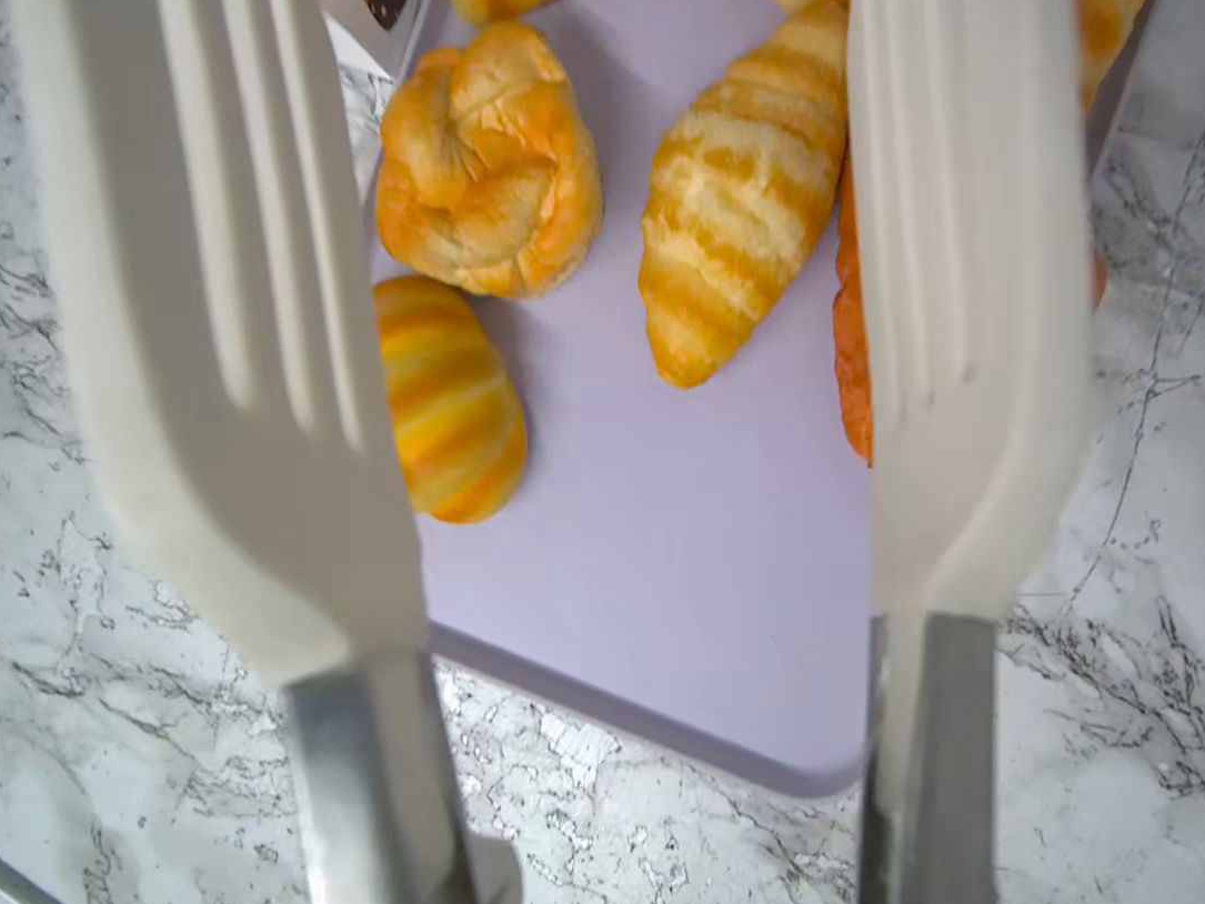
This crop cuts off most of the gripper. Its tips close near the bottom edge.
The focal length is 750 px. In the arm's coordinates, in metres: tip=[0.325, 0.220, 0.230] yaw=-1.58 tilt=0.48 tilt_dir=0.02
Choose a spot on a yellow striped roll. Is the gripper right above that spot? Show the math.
Yellow striped roll: at (452, 393)
Going straight down, the gripper lands at: (691, 595)
Error right in the image ~ -0.086 m
Error up in the image ~ 0.074 m
Image right, in the arm's axes = (cos(yaw), sin(yaw)) = (cos(-1.58), sin(-1.58)) = (-0.009, -1.000)
Image up, in the arm's axes = (-sin(yaw), cos(yaw)) = (1.000, -0.009)
Move = error right * image right + error up * image up = -0.086 * (-0.009, -1.000) + 0.074 * (1.000, -0.009) = (0.075, 0.085) m
New position = tip + move = (0.325, 0.220) + (0.075, 0.085) = (0.400, 0.305) m
Distance to move = sqrt(0.075**2 + 0.085**2) = 0.113 m
Lined up (within 0.02 m)? 0.113 >= 0.02, so no
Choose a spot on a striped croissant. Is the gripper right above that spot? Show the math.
Striped croissant: at (749, 158)
Going straight down, the gripper lands at: (691, 595)
Error right in the image ~ 0.021 m
Error up in the image ~ 0.149 m
Image right, in the arm's axes = (cos(yaw), sin(yaw)) = (cos(-1.58), sin(-1.58)) = (-0.009, -1.000)
Image up, in the arm's axes = (-sin(yaw), cos(yaw)) = (1.000, -0.009)
Move = error right * image right + error up * image up = 0.021 * (-0.009, -1.000) + 0.149 * (1.000, -0.009) = (0.149, -0.022) m
New position = tip + move = (0.325, 0.220) + (0.149, -0.022) = (0.474, 0.198) m
Distance to move = sqrt(0.149**2 + (-0.022)**2) = 0.151 m
Lined up (within 0.02 m)? 0.151 >= 0.02, so no
